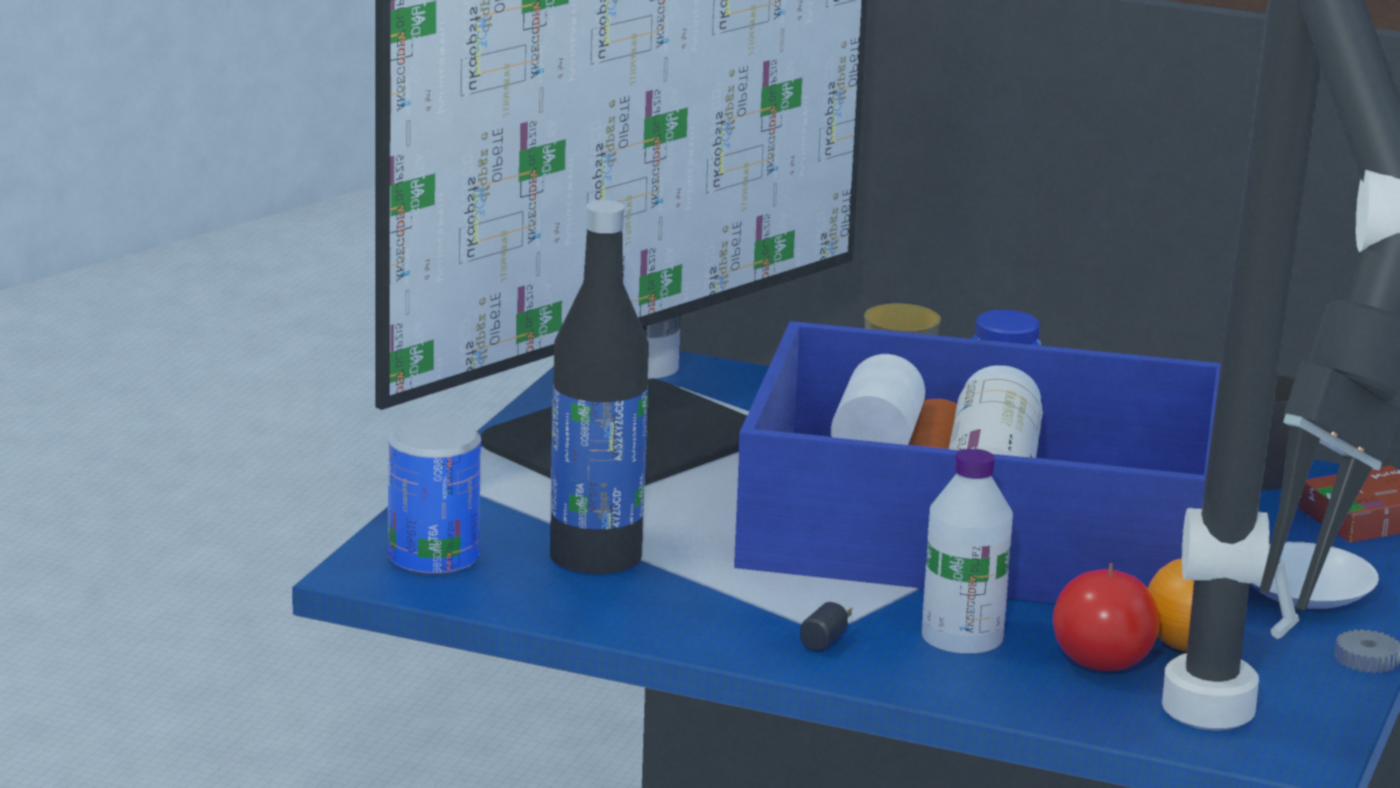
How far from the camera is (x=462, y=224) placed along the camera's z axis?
2819 mm

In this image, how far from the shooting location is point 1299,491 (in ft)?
7.162

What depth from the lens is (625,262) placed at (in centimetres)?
297.3

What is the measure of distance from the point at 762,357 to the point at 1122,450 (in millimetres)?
586

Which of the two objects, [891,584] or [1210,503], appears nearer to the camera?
[1210,503]

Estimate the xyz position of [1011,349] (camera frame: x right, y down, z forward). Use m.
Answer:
(0.268, -0.038, 2.961)

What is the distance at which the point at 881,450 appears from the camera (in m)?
2.745

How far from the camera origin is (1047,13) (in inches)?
127.52

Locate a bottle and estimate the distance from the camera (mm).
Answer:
[599,412], 2733 mm

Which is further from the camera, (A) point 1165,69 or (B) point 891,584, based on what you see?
(A) point 1165,69

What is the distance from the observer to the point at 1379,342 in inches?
85.99

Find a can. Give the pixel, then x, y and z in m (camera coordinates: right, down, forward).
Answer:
(434, 496), at (-0.212, 0.082, 2.746)

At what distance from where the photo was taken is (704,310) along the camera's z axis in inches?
136.85

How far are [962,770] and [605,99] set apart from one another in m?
0.978

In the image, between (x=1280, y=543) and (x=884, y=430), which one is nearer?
(x=1280, y=543)

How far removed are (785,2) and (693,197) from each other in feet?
0.624

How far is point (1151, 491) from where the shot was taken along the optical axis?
2.716 m

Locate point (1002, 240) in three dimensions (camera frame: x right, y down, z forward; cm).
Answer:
(29.3, -14.9, 333.4)

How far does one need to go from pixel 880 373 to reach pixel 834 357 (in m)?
0.110
